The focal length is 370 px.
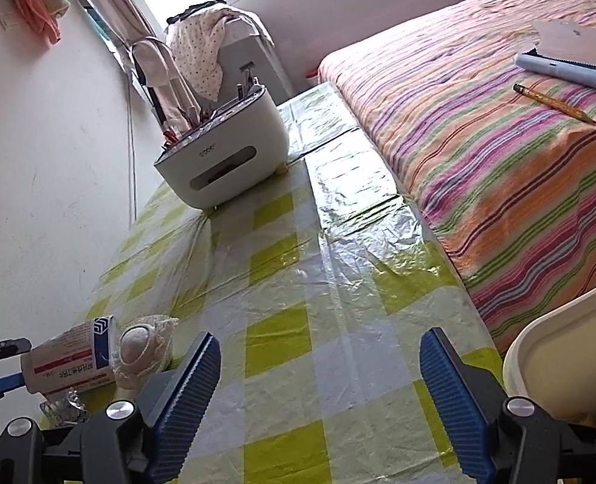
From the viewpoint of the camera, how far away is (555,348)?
15.6 cm

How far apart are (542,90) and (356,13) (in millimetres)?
2471

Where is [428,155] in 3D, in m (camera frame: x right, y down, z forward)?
(0.146, -0.097, 0.394)

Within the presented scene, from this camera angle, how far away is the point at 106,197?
109.5 cm

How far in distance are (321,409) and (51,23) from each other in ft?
4.72

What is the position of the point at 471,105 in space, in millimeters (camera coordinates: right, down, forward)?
(212, -170, 404)

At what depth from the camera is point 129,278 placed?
1.864 feet

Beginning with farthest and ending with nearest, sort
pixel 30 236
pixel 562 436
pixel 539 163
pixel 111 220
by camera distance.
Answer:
pixel 111 220
pixel 30 236
pixel 539 163
pixel 562 436

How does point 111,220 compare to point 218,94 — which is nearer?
point 111,220

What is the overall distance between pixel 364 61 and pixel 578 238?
2.865 ft

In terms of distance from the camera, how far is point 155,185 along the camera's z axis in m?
1.41

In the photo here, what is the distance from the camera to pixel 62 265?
819mm

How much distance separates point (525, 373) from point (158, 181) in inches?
58.91

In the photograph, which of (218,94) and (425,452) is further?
(218,94)

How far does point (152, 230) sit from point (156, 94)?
4.032 feet

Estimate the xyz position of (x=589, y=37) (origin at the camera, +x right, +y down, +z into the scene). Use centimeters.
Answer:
(33.6, -24.1, 28.7)

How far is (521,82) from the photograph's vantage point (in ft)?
1.22

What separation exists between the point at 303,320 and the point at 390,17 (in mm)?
2734

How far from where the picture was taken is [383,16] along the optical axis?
2314 mm

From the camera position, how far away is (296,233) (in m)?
0.39

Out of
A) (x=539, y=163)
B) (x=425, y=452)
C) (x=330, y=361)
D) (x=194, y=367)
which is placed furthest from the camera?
(x=539, y=163)

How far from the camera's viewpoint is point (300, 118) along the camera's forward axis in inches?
30.64

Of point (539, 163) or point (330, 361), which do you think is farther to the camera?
point (539, 163)
